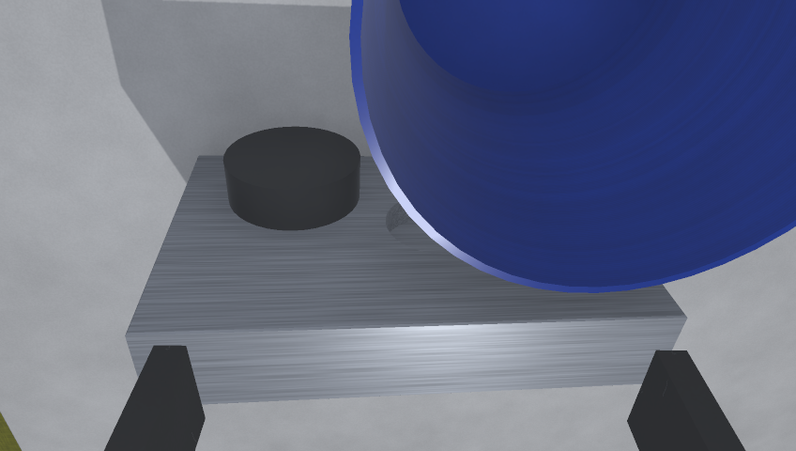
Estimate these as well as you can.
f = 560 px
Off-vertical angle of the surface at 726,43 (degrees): 10°
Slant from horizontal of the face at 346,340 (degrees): 0°
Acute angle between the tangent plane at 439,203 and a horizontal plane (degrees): 82°
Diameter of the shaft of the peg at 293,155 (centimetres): 5 cm
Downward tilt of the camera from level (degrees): 55°
